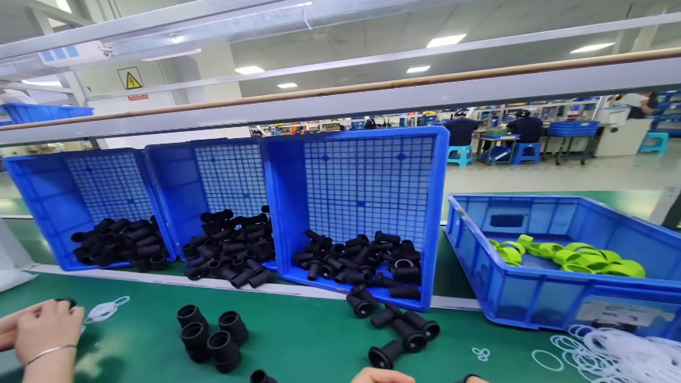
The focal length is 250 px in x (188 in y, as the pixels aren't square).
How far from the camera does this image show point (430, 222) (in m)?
0.471

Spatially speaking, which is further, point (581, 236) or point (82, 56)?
point (581, 236)

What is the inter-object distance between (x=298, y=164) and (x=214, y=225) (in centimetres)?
42.3

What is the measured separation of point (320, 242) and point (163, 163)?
53.5 cm

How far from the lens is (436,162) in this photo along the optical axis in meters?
0.430

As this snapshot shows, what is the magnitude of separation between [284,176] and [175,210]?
413mm

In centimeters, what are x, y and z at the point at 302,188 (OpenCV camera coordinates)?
(-10.8, -1.1, 66.5)

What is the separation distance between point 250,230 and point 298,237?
0.595 ft

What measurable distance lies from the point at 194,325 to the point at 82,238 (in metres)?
0.648

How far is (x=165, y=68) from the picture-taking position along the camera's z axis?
164.5 cm

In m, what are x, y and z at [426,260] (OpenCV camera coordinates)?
(0.158, 0.173, 0.493)

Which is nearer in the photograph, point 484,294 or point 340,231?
point 484,294

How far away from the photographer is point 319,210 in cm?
71.0

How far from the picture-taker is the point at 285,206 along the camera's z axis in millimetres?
595

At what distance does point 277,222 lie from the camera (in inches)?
22.67

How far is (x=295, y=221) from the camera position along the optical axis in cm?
64.9

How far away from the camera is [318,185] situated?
0.682 metres

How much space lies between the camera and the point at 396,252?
2.100 ft

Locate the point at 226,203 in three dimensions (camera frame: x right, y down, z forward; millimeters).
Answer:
(-396, 54, 798)

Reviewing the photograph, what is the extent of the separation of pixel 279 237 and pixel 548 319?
55.5 centimetres
